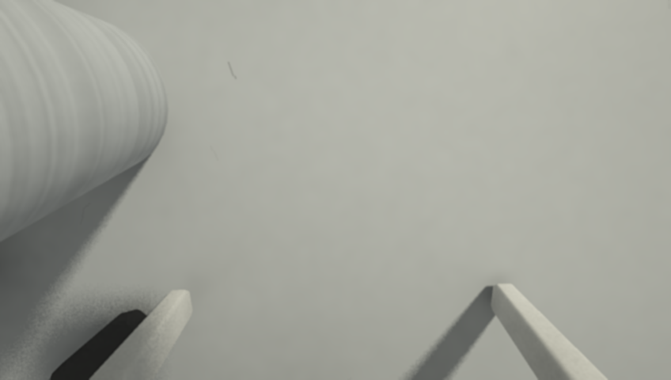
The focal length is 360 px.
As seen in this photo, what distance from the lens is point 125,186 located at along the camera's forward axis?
12.2cm

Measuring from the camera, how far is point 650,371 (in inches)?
5.27

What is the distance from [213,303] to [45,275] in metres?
0.063

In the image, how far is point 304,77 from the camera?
10.9cm

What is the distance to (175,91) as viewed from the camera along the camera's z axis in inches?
4.40

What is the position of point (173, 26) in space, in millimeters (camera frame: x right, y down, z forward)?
(-48, -48, 106)

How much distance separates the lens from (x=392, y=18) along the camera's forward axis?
4.07 inches

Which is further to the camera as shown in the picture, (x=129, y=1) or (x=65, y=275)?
(x=65, y=275)

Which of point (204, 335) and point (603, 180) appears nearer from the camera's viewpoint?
point (603, 180)

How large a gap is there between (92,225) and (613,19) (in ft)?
0.576

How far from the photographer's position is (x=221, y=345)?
0.138 m

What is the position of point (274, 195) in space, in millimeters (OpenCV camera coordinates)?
(-20, 2, 120)

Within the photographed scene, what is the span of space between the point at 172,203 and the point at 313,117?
56 mm

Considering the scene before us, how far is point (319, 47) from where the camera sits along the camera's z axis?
0.106 meters

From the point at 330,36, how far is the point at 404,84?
26 mm

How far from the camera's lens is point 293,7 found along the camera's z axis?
104 mm
